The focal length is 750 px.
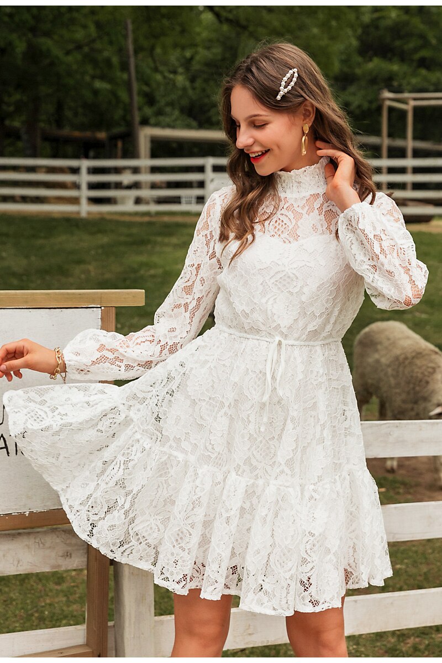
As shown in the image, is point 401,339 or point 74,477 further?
point 401,339

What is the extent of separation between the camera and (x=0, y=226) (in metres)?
12.1

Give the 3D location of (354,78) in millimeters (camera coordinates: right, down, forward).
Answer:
(5116, -9652, 28828)

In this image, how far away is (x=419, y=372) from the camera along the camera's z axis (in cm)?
569

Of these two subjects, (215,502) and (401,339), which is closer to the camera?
(215,502)

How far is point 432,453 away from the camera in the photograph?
2826 millimetres

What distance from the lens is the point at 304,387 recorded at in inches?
78.2

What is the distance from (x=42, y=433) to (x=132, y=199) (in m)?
14.6

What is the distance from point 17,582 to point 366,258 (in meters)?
3.19

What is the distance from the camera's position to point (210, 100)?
25.9m

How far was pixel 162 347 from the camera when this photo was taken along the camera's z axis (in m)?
2.23

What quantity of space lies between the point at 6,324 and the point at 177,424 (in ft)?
2.08

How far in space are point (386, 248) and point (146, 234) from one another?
10.1 meters

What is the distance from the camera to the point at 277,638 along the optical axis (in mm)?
2732

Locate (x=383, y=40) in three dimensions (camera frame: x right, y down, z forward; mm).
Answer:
(6354, -11360, 29484)

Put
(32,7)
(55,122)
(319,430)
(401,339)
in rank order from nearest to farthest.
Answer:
(319,430)
(401,339)
(32,7)
(55,122)

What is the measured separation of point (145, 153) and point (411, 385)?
1411 centimetres

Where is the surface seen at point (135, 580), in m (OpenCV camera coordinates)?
(-0.28, 0.81, 2.46)

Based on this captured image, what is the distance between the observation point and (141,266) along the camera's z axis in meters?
9.91

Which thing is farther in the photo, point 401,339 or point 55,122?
point 55,122

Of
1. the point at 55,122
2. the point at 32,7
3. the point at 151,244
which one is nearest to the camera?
the point at 151,244

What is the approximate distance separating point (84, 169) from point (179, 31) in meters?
4.24

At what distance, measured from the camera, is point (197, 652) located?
1991mm
